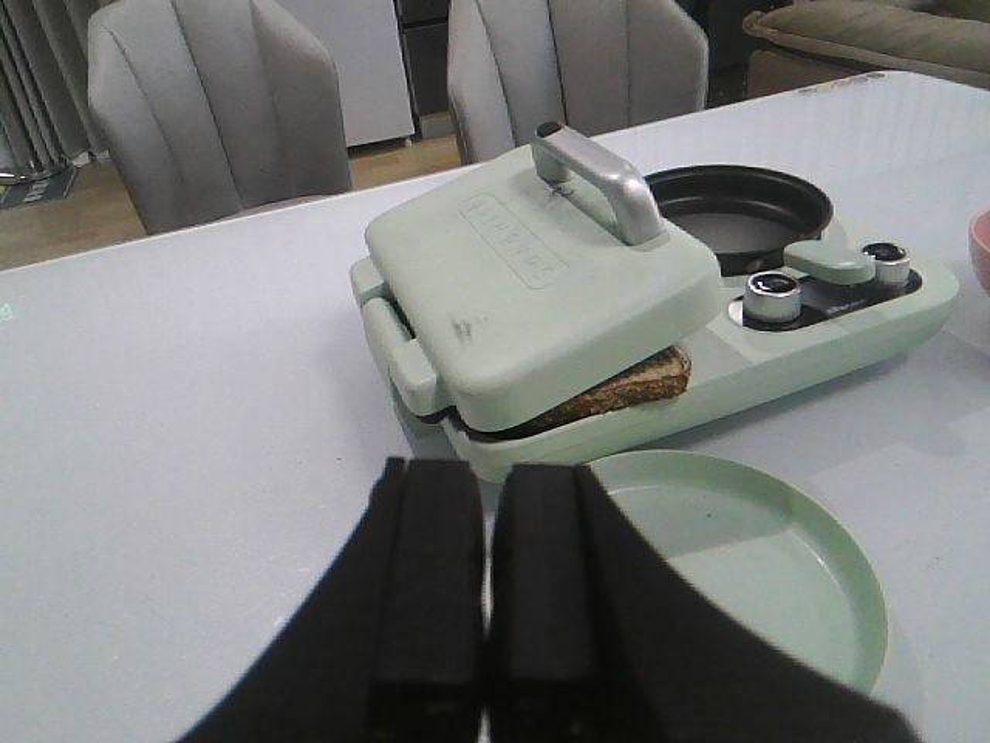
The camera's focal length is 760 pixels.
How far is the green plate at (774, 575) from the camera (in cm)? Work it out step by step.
Real span ≈ 15.6 cm
Edge pixels: (626, 454), (889, 642)
Apparent span = √((889 - 626)² + (642 - 454)²) = 323 px
Distance = focal length · real span / apparent span = 760 · 15.6 / 323 = 36.7 cm
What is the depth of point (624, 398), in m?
0.414
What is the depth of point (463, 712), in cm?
7.5
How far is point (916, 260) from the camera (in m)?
0.517
